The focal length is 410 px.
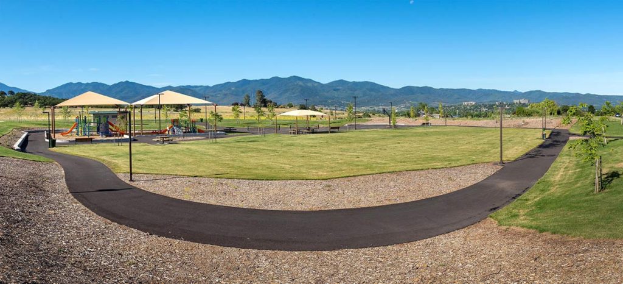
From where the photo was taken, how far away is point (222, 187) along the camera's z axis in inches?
888

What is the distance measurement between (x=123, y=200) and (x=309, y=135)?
4177 cm

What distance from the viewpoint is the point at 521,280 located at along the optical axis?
1031 centimetres

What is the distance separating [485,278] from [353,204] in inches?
350

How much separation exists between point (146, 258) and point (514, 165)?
88.2ft

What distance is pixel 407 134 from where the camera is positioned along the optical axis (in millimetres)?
63188

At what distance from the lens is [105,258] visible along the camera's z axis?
40.7ft

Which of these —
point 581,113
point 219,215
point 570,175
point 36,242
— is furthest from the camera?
point 570,175

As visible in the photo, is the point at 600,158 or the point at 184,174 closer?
the point at 600,158

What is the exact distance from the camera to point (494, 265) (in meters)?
11.6

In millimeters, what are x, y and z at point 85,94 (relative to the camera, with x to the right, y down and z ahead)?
(-31127, -6577, 56594)

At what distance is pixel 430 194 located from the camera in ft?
69.2

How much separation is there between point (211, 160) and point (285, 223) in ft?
61.0

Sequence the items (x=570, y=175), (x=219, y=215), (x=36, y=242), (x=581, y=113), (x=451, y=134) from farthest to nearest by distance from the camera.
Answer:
1. (x=451, y=134)
2. (x=570, y=175)
3. (x=581, y=113)
4. (x=219, y=215)
5. (x=36, y=242)

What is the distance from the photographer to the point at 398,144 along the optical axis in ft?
157

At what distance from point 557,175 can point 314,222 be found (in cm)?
1787

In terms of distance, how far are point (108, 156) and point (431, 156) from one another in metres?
27.6

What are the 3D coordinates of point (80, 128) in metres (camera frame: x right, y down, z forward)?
(-32.78, -1.86, 58.34)

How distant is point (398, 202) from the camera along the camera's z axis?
765 inches

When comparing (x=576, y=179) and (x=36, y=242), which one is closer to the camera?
(x=36, y=242)

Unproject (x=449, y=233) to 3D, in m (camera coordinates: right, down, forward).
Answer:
(5.05, 3.34, 15.07)

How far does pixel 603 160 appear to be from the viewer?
27.0 meters
